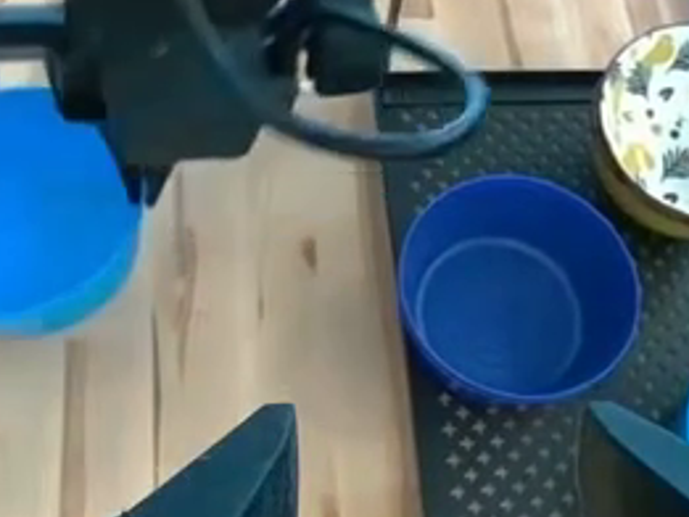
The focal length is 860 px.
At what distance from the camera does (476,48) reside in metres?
0.552

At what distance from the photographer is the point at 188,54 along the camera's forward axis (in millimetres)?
259

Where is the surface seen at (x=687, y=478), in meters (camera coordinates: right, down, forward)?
(0.033, 0.021, 0.081)

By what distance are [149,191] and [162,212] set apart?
0.092 meters

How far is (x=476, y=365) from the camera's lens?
1.455 ft

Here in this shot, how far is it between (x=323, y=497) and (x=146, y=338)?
121 millimetres

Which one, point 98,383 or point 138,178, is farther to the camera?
point 98,383

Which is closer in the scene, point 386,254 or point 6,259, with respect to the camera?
point 6,259

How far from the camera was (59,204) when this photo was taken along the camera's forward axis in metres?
0.423

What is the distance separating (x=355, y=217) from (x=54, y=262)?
165mm

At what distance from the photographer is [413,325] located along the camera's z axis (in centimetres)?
40.6

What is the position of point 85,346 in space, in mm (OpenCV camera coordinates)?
(-131, 45, 440)

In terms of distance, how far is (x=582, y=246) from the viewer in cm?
44.8

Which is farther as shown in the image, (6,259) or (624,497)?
(6,259)

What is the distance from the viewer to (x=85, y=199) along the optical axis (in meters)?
0.424

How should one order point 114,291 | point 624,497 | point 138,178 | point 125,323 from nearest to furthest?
point 624,497 < point 138,178 < point 114,291 < point 125,323

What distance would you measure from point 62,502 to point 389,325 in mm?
184

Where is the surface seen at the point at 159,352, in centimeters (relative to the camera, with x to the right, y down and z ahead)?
(-9.4, 4.8, 44.2)

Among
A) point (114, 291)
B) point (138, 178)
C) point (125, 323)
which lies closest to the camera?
point (138, 178)

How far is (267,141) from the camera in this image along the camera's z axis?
506 mm

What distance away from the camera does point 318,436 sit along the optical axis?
42.8 cm

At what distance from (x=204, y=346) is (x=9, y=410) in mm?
99

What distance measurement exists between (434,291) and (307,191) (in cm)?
9.6
